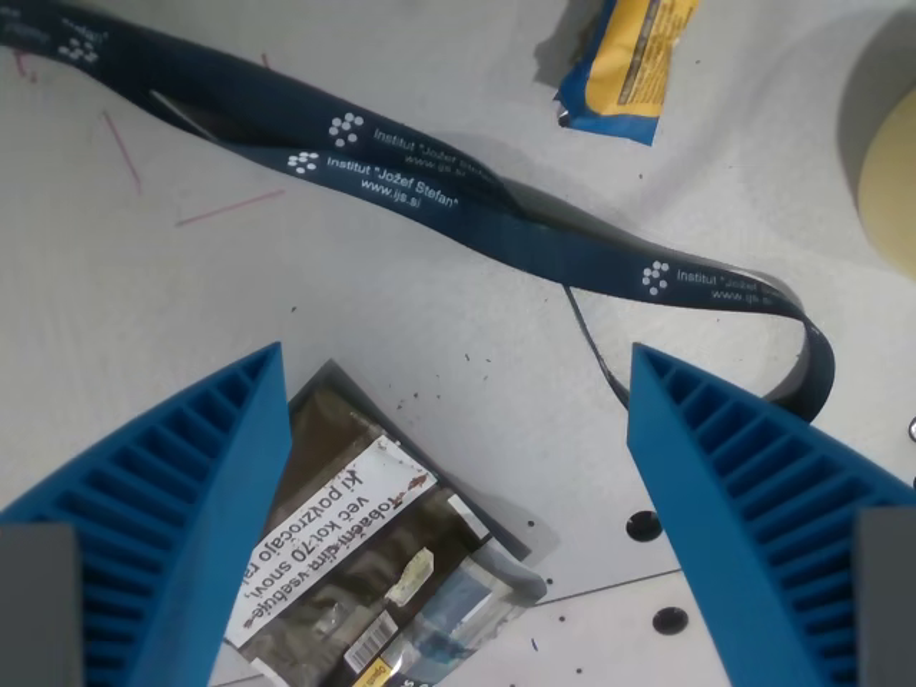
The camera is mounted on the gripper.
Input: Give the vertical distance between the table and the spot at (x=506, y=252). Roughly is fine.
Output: 17 mm
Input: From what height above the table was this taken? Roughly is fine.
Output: 342 mm
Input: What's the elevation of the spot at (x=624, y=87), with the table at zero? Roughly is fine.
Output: 31 mm
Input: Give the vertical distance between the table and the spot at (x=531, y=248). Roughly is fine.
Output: 19 mm
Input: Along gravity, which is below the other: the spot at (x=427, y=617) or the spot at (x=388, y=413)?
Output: the spot at (x=388, y=413)
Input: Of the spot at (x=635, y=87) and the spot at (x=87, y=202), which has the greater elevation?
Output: the spot at (x=635, y=87)
